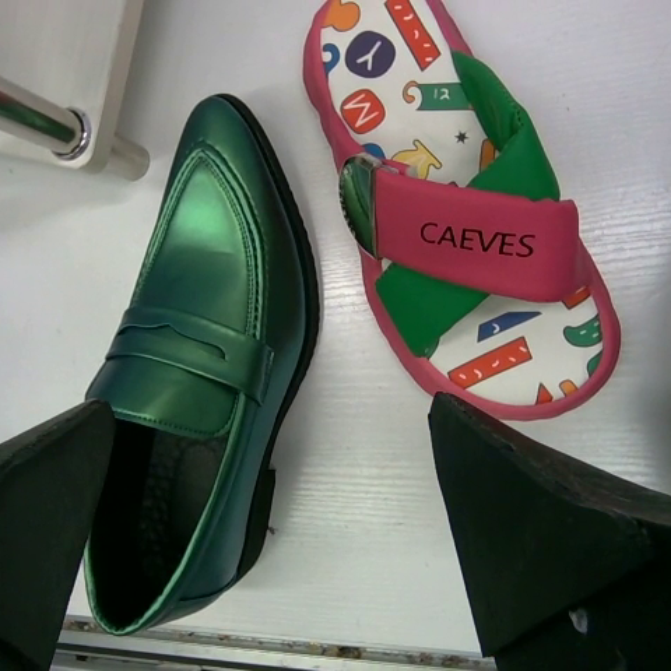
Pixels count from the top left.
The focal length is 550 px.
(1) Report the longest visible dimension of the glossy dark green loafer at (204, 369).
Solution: Approximately 273 mm.
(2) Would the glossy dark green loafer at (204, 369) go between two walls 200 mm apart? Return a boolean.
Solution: true
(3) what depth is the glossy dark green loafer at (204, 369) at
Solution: 284 mm from the camera.
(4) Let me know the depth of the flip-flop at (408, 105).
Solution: That's 284 mm.
